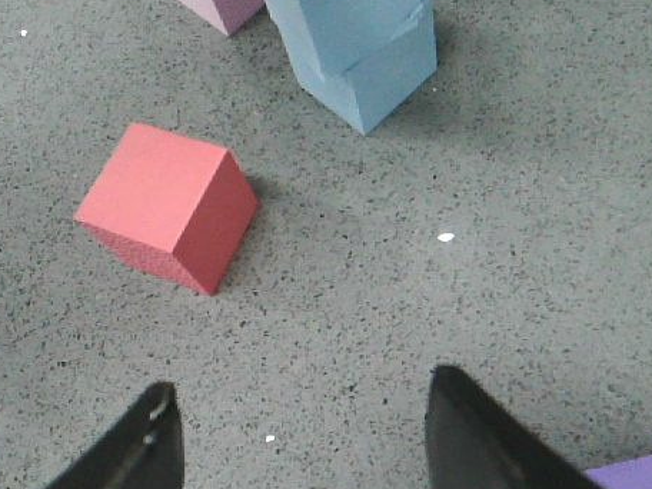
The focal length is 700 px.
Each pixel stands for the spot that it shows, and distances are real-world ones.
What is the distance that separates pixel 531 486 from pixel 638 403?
0.277m

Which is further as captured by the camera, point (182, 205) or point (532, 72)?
point (532, 72)

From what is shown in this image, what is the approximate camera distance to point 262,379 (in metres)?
0.362

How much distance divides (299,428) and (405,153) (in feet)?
0.535

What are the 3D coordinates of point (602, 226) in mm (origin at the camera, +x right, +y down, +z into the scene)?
(140, -9, 364)

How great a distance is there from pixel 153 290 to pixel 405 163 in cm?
16.0

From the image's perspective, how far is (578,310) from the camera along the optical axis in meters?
0.348

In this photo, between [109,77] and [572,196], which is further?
[109,77]

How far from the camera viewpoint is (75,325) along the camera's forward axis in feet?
1.299

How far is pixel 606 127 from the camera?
387 mm

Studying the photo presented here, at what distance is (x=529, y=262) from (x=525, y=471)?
29.3 centimetres

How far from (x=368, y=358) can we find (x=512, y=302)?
0.252ft

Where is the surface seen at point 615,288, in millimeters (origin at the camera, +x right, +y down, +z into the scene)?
(140, 21, 350)

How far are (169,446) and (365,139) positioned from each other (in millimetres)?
337

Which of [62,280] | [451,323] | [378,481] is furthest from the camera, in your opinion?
[62,280]

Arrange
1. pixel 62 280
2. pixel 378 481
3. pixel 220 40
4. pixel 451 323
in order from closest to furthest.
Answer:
1. pixel 378 481
2. pixel 451 323
3. pixel 62 280
4. pixel 220 40

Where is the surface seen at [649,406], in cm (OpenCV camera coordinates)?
(14.4, 7.2, 32.5)

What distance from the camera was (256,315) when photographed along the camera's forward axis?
0.378 m

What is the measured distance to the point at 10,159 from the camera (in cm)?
45.6

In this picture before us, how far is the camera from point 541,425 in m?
0.329

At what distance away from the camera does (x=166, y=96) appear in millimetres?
454

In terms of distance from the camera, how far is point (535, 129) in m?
0.394

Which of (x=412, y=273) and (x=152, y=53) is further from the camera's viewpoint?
(x=152, y=53)
